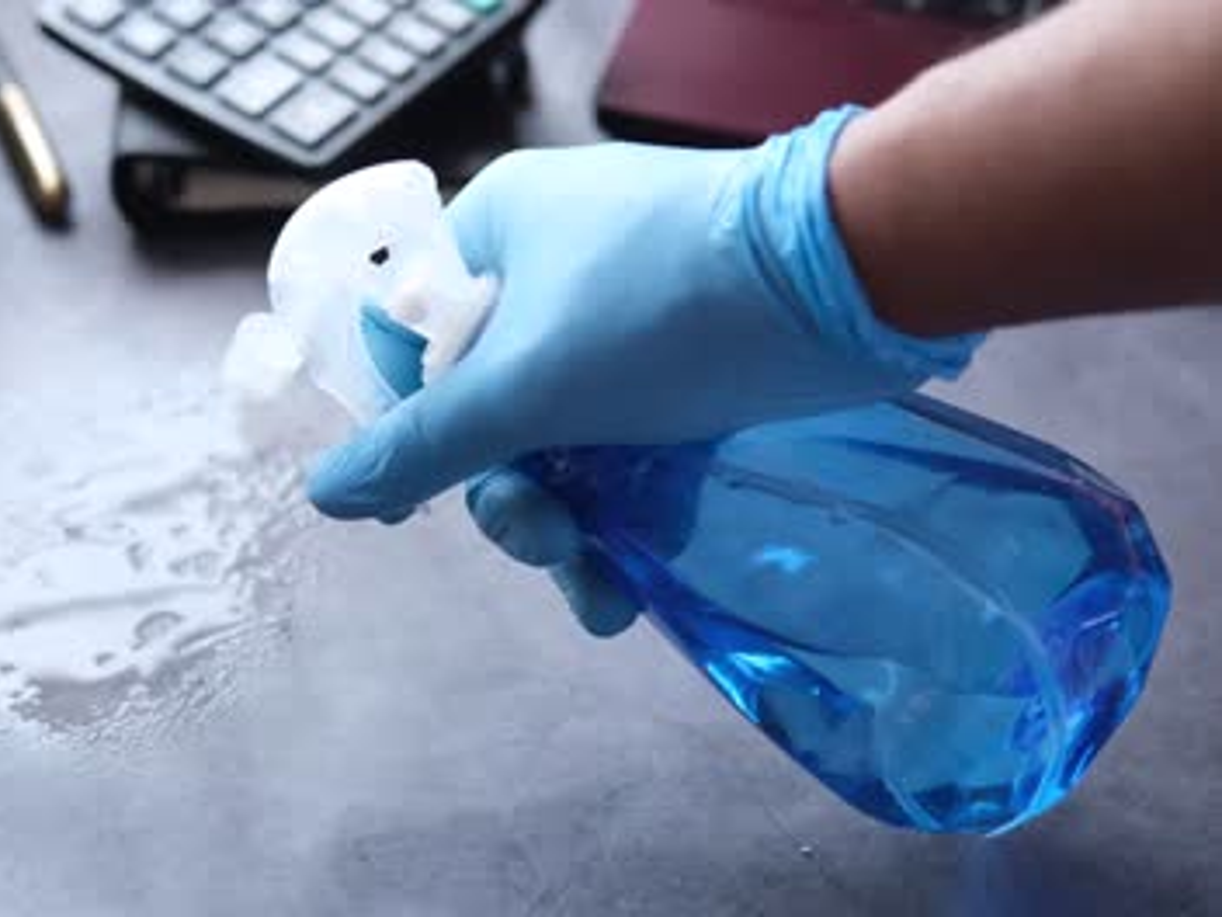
If I'm looking through this camera, how far away is the white spray nozzle at (355, 276) (inches)? Use a full sentence.
The white spray nozzle at (355, 276) appears at a camera distance of 28 inches.
Report the longest visible dimension of the spray bottle at (789, 540). In inches, please. Use a full sentence.
Judging from the image, the spray bottle at (789, 540) is about 9 inches long.
I'd like to know the width of the blue latex glove at (630, 331). In inches, please. Use a full sentence.
For the blue latex glove at (630, 331), the width is 4 inches.
Give your best guess for how wide the spray bottle at (789, 540) is. In inches, please. Use a full sentence.
Width-wise, the spray bottle at (789, 540) comes in at 3 inches.
which one is more distant the blue latex glove at (630, 331) or the black notebook at (258, 189)
Use a full sentence.
Of the blue latex glove at (630, 331) and the black notebook at (258, 189), the one farther from the camera is the black notebook.
Tell me the distance from the viewpoint to the spray bottle at (789, 540). In inches, please. Use a full sentence.
The spray bottle at (789, 540) is at a depth of 29 inches.
